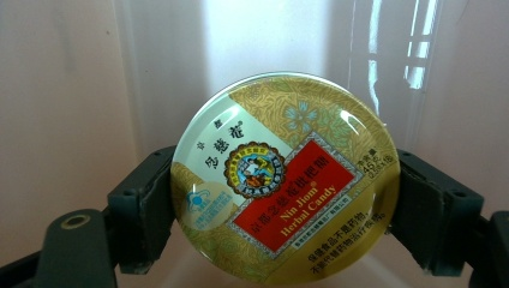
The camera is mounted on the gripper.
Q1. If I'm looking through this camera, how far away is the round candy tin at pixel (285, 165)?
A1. About 6.9 cm from the camera.

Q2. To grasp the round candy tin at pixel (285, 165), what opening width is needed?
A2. roughly 6.1 cm

